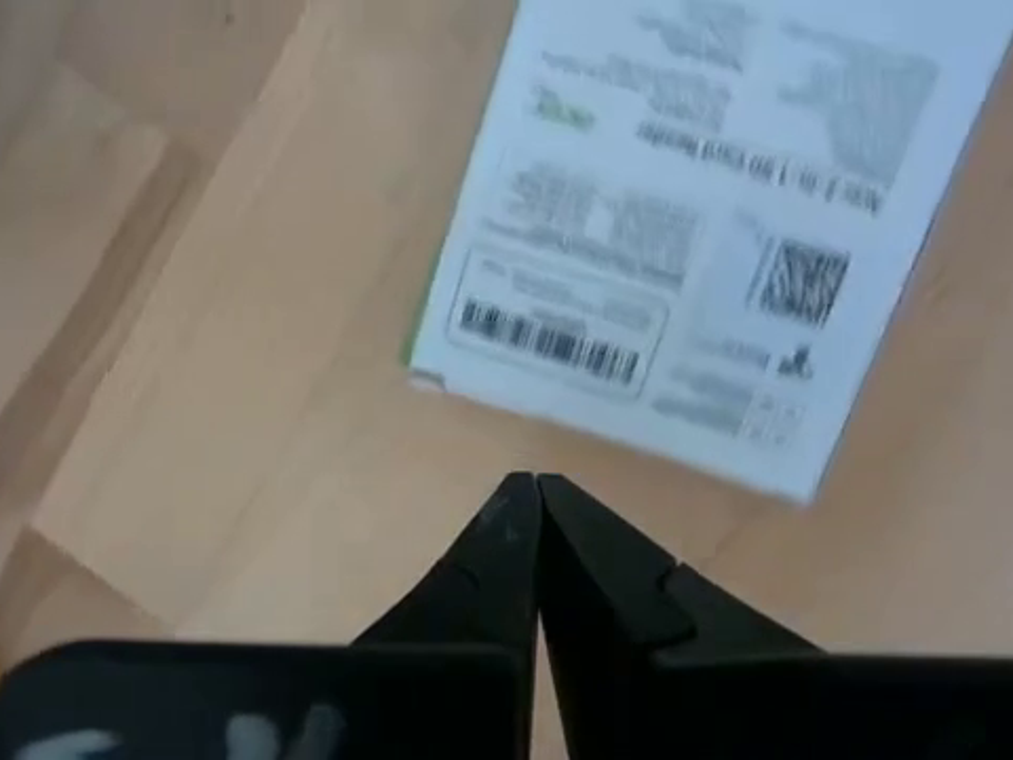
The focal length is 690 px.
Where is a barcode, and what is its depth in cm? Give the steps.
Location: (513, 330)
Edges: (463, 314), (636, 371)
Size in the image = sqrt((636 - 463)^2 + (371 - 314)^2) = 182 px
Real size: about 3.5 cm
Distance from the camera = focal length * real size / size in the image = 690 * 3.5 / 182 = 13.3 cm
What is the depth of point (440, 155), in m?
0.146
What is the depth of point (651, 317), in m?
0.130
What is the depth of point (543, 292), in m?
0.132
